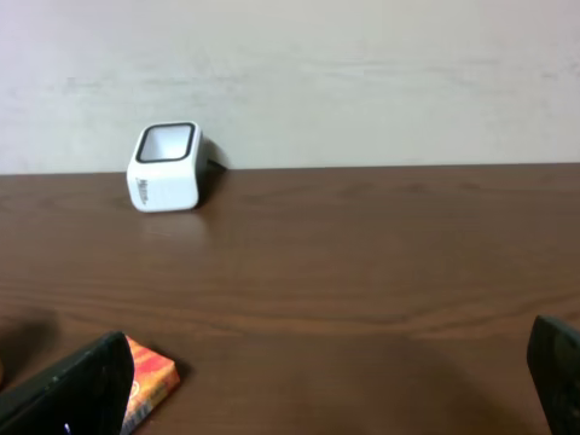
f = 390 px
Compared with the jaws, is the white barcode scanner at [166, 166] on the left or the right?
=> Left.
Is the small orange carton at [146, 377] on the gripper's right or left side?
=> Left.
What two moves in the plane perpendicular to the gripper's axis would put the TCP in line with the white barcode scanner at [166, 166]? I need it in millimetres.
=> Left: 195mm, down: 73mm.
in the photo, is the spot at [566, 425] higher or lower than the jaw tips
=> Lower.
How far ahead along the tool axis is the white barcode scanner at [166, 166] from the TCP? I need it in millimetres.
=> 391mm.
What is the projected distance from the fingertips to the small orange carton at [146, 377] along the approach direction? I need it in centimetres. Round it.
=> 12cm.
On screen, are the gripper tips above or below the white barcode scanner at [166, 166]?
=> Below.
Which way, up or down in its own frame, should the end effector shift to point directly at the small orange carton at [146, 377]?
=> Down.
